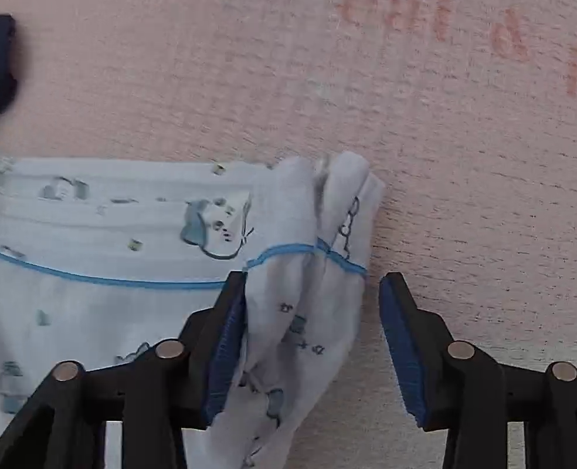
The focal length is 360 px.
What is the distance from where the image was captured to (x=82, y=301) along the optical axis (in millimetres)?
168

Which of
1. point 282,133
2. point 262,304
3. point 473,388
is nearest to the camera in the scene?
point 473,388

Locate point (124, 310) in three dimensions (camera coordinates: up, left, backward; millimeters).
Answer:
(-39, 82, -164)

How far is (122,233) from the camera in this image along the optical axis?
16.8 centimetres

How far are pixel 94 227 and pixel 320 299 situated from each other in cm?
12.6

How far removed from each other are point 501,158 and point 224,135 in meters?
0.127

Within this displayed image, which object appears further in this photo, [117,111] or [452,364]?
[117,111]

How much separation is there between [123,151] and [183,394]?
0.492 ft

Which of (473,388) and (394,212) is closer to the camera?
(473,388)

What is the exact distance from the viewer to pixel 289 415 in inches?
5.23

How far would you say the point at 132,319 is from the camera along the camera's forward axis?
6.40 inches

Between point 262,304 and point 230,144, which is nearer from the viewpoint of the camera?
point 262,304

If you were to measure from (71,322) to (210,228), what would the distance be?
100 millimetres

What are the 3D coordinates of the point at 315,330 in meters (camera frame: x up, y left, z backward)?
(-0.036, -0.009, -0.130)

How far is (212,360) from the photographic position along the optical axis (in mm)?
83

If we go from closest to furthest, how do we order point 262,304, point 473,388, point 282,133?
point 473,388 → point 262,304 → point 282,133

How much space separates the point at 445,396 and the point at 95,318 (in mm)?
165

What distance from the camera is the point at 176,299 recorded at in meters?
0.160

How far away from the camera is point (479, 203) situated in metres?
0.138

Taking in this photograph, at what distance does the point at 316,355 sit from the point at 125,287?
0.099 metres

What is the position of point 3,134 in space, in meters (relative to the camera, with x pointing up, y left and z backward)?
(0.071, 0.229, -0.212)

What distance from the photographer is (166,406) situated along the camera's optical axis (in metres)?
0.066

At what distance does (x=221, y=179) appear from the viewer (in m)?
0.159
